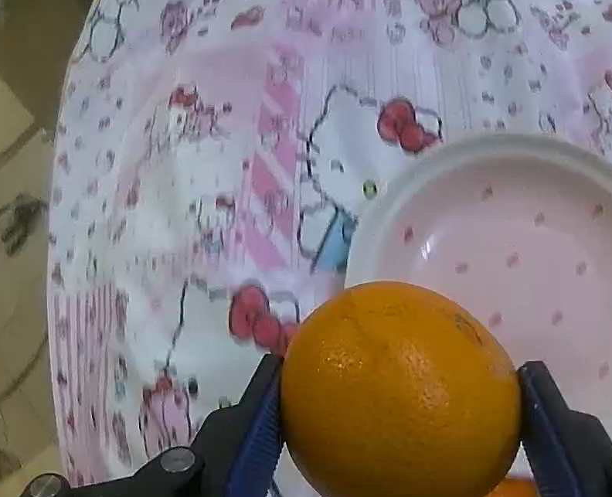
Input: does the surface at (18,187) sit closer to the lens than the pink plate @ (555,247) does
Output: No.
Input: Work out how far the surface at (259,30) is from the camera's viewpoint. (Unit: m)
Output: Approximately 0.331 meters.
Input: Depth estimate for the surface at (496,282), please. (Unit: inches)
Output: Approximately 10.1 inches.
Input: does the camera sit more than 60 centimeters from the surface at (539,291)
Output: No.
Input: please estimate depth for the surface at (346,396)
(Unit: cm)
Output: Approximately 9.2 centimeters.
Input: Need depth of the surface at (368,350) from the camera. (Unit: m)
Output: Approximately 0.094 meters.
